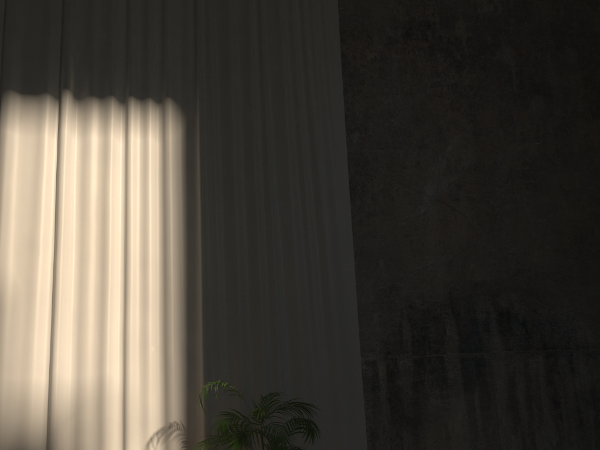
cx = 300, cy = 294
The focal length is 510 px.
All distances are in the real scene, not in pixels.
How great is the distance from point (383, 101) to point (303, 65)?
3.34ft

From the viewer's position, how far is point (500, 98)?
6.32 metres

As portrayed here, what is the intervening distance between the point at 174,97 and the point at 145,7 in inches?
43.5

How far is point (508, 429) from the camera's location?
5.60m

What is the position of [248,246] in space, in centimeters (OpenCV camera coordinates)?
(-54, -50, 535)

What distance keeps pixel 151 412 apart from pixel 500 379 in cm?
372

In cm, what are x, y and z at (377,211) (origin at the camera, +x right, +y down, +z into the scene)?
(87, -94, 581)

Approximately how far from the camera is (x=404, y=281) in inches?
225

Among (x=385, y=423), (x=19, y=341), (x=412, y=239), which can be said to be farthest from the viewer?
(x=412, y=239)

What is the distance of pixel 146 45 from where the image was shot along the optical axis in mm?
5563

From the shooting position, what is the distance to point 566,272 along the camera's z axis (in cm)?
604

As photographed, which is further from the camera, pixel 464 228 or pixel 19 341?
pixel 464 228

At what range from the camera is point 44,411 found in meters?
4.82

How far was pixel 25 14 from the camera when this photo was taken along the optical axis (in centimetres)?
544

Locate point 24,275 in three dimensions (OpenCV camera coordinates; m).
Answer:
(-2.67, -0.18, 4.98)

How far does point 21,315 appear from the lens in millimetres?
4917

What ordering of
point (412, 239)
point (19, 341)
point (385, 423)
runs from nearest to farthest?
point (19, 341), point (385, 423), point (412, 239)

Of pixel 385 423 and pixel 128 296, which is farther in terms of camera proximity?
pixel 385 423

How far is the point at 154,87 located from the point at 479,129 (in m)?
3.79

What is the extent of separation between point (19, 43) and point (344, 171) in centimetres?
365

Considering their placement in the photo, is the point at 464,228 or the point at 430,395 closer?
the point at 430,395

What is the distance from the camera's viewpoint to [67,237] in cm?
508

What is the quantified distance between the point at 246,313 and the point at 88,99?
2.78m
